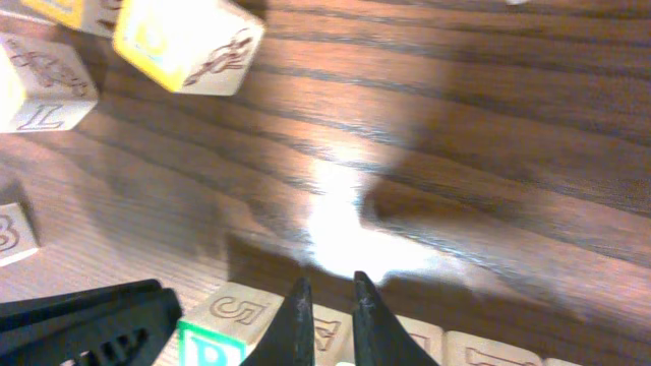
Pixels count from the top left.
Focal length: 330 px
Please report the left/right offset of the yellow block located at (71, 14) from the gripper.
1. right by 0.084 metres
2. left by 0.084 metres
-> 2.
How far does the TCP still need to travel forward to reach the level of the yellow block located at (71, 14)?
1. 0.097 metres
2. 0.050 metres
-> 2.
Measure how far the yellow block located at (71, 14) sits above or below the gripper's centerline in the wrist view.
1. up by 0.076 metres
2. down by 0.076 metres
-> 1.
